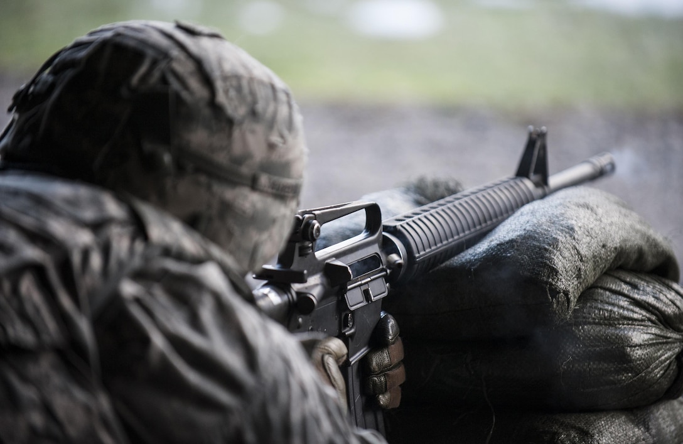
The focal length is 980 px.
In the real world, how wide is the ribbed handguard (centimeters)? 6.4 centimeters
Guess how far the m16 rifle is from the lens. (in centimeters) 108.4 centimeters
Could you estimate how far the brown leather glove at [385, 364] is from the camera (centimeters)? 107.0 centimeters
